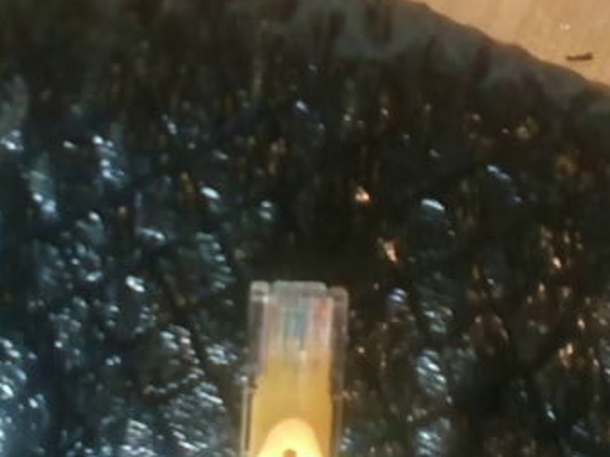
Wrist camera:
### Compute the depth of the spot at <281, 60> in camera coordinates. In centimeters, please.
13.2 cm

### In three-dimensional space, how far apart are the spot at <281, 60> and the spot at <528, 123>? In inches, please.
1.2 in

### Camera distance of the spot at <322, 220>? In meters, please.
0.135 m

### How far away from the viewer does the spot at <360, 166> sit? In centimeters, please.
13.4 cm

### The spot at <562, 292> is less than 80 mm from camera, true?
no

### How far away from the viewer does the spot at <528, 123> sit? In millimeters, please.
138 mm

